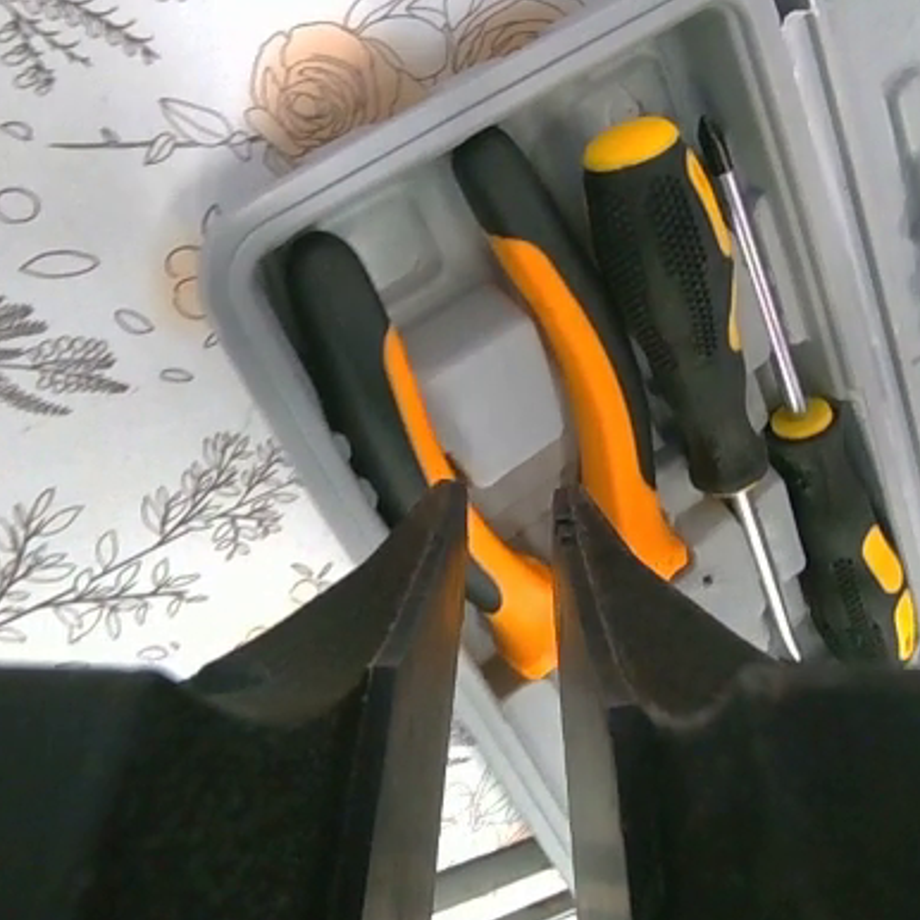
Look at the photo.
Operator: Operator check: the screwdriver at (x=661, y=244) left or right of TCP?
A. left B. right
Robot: B.
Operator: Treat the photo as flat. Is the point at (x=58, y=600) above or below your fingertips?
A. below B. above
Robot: A.
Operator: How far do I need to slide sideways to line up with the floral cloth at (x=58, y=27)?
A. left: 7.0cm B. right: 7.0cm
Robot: A.
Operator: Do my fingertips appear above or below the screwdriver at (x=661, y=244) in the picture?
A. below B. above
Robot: A.
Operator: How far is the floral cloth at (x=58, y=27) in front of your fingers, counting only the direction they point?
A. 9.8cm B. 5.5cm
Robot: B.
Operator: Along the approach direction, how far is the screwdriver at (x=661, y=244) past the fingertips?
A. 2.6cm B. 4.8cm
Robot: B.
